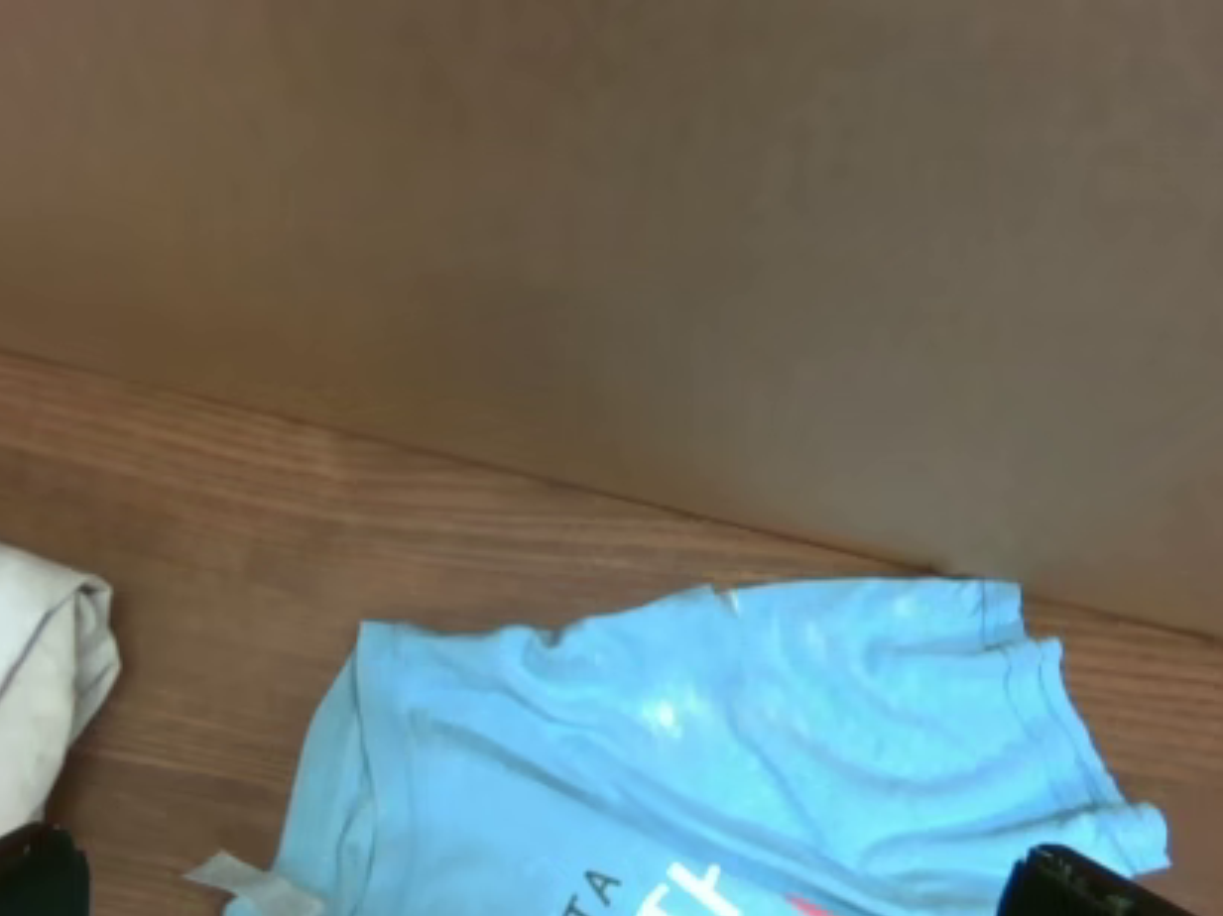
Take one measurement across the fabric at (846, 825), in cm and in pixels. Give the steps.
Actual size ≈ 37.5 cm
Endpoints: (287, 825), (1161, 825)
Apparent size = 1161 - 287 = 874 px
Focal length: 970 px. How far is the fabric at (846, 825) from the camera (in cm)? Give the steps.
Depth = focal length × actual size / apparent size = 970 × 37.5 / 874 = 41.6 cm
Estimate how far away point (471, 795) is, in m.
0.395
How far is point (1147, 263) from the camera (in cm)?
24.1
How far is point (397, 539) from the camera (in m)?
0.441
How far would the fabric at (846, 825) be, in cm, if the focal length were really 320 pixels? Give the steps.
Depth = focal length × actual size / apparent size = 320 × 37.5 / 874 = 13.7 cm
